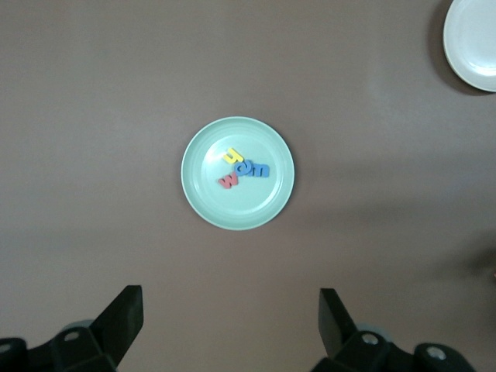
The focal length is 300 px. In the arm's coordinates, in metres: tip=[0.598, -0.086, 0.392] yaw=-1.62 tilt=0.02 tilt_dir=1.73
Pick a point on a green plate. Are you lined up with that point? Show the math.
Green plate: at (250, 203)
Spot straight below the gripper: (250, 203)
Offset right in the picture ~ 0.001 m
Offset up in the picture ~ -0.001 m
Picture right, in the arm's axes = (cos(yaw), sin(yaw)) = (cos(-1.62), sin(-1.62)) = (-0.049, -0.999)
Picture up, in the arm's axes = (-sin(yaw), cos(yaw)) = (0.999, -0.049)
Move = offset right * picture right + offset up * picture up = 0.001 * (-0.049, -0.999) + (-0.001) * (0.999, -0.049) = (-0.001, -0.001) m
Target = tip + move = (0.598, -0.086) + (-0.001, -0.001) = (0.597, -0.087) m
Length of the move = sqrt((-0.001)**2 + (-0.001)**2) = 0.001 m
Lined up (within 0.02 m)? 0.001 < 0.02, so yes
